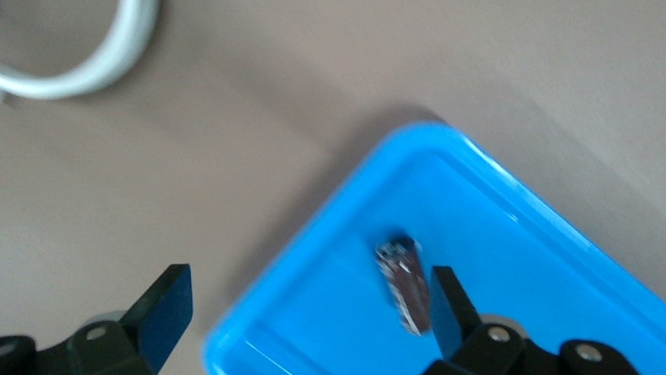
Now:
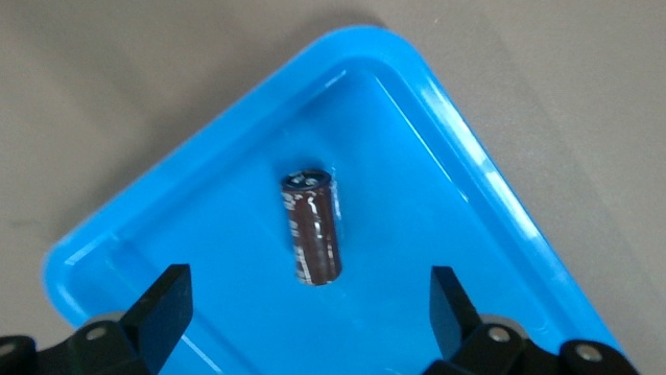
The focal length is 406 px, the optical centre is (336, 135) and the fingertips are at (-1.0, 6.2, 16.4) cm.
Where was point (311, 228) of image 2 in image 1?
[407, 286]
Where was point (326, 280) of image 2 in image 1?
[429, 328]
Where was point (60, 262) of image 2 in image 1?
[213, 347]
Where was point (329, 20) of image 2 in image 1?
[385, 117]
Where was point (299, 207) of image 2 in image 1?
[393, 271]
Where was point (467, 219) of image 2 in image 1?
[533, 248]
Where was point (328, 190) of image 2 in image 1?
[414, 254]
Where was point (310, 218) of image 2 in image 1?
[405, 279]
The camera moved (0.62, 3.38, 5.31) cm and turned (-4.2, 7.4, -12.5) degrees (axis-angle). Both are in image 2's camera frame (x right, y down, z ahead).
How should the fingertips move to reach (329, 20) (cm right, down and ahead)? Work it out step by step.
Same point in image 1: (385, 117)
Lens distortion: small
Without the rotation = (385, 117) rotated by (4.2, -7.4, 12.5) degrees = (339, 93)
Shift in y = 93 - 20 = 73 px
Pixels from centre = 93 - 135 = -42 px
Depth = (focal length * move down - pixels from centre * move ahead) / shift = (406 * 3.38 - (-42) * 5.31) / 73 = (1372.28 - (-223.02)) / 73 = 1595.3 / 73 = 21.9 cm
Right of the camera = (x - centre x) * depth / focal length = (329 - 336) * 21.9 / 406 = -0.4 cm
Down from the camera = (y - centre y) * depth / focal length = (20 - 135) * 21.9 / 406 = -6.2 cm
From the fingertips = (right, down, depth) - fingertips = (-0.4, -6.2, 21.9) - (-1.0, 6.2, 16.4) = (0.6, -12.4, 5.5) cm
Between the fingers? no
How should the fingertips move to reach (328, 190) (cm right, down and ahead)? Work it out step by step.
Same point in image 1: (414, 254)
Lens distortion: small
Without the rotation = (414, 254) rotated by (4.2, -7.4, 12.5) degrees = (337, 229)
Shift in y = 229 - 190 = 39 px
Pixels from centre = 229 - 135 = 94 px
Depth = (focal length * move down - pixels from centre * move ahead) / shift = (406 * 3.38 - 94 * 5.31) / 39 = (1372.28 - 499.14) / 39 = 873.14 / 39 = 22.4 cm
Right of the camera = (x - centre x) * depth / focal length = (328 - 336) * 22.4 / 406 = -0.4 cm
Down from the camera = (y - centre y) * depth / focal length = (190 - 135) * 22.4 / 406 = 3.0 cm
From the fingertips = (right, down, depth) - fingertips = (-0.4, 3.0, 22.4) - (-1.0, 6.2, 16.4) = (0.6, -3.2, 6.0) cm
Between the fingers? no
